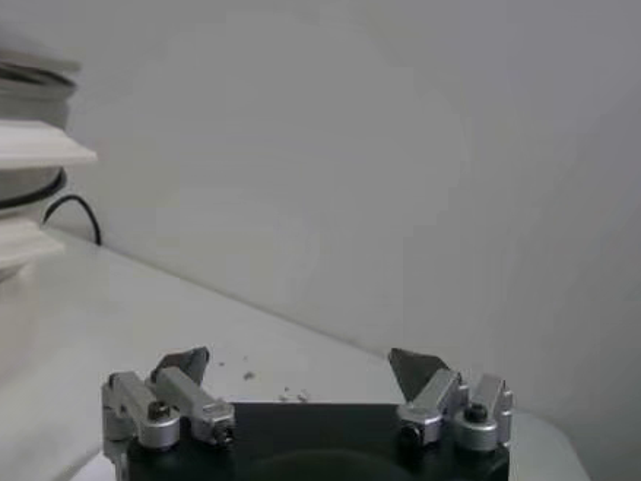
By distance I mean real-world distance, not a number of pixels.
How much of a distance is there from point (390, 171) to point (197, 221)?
24.9 centimetres

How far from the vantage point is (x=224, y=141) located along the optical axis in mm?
578

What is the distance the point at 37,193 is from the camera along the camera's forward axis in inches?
11.86

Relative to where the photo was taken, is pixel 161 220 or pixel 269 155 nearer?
pixel 269 155

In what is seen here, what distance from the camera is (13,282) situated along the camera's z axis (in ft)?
1.026

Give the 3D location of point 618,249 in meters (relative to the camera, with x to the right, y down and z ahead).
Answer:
(0.304, 0.009, 0.516)

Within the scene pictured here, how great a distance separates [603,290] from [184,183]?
1.613 feet

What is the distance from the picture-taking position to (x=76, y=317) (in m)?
0.454

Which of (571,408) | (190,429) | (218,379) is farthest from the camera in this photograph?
(571,408)

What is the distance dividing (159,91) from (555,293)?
51.6 centimetres

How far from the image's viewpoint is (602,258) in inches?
20.50

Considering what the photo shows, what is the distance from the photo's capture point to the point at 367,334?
59.0 centimetres

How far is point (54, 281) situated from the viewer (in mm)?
508

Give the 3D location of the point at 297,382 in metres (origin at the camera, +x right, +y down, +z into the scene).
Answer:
(-0.024, 0.142, 0.477)

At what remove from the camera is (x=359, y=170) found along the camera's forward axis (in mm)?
553

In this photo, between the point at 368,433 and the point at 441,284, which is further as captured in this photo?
the point at 441,284

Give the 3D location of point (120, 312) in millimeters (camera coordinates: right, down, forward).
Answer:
(-214, 76, 492)

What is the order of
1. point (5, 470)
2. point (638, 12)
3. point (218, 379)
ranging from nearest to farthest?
point (5, 470) < point (218, 379) < point (638, 12)

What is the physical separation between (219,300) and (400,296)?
0.223 metres

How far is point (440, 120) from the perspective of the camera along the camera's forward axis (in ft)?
1.724

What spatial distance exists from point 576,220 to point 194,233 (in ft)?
1.433

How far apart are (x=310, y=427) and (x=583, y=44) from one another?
0.489m
